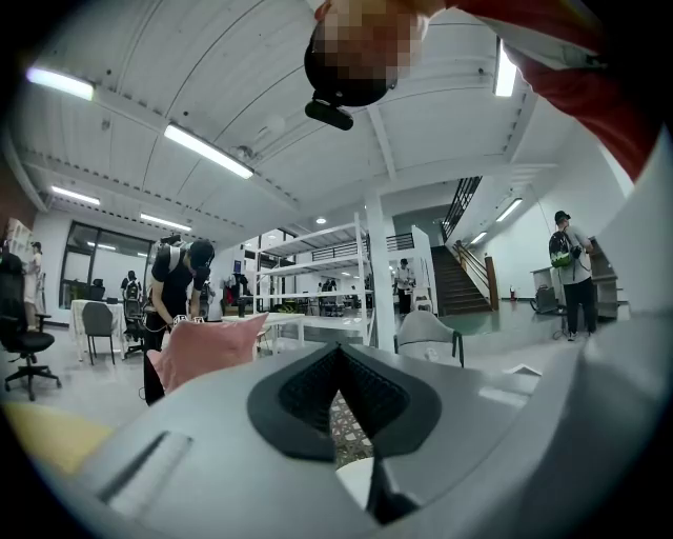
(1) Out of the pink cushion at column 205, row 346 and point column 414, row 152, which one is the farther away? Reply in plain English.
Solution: Point column 414, row 152, it's more distant.
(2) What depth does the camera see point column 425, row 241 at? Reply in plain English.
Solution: Roughly 4.95 metres from the viewpoint.
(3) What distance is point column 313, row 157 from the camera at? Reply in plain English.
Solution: Around 1.96 metres.
